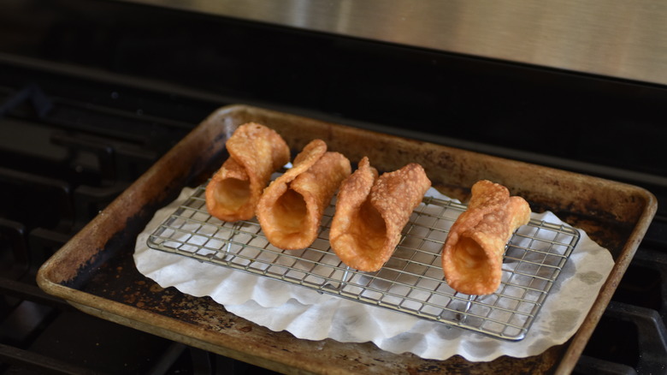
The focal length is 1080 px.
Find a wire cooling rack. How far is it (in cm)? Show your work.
Location: (397, 275)
Edges: (150, 237), (551, 285)
Size in the image = sqrt((551 - 150)^2 + (285 - 237)^2) = 404 px
Physical size: about 33.2 cm
Depth = focal length * physical size / size in the image = 1080 * 33.2 / 404 = 88.8 cm
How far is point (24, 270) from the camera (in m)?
0.97
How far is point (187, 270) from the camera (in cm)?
90.0
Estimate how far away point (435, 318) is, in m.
0.82
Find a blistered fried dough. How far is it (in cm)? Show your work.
Location: (482, 239)
Edges: (460, 291), (504, 187)
Size in the image = sqrt((504 - 460)^2 + (291 - 187)^2) = 113 px
Physical size: about 8.8 cm
Depth = focal length * physical size / size in the image = 1080 * 8.8 / 113 = 84.1 cm
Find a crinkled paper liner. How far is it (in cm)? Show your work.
Location: (370, 318)
Edges: (138, 266), (582, 318)
Size in the image = sqrt((582 - 138)^2 + (318 - 266)^2) = 447 px
Physical size: about 35.3 cm
Depth = focal length * physical size / size in the image = 1080 * 35.3 / 447 = 85.3 cm
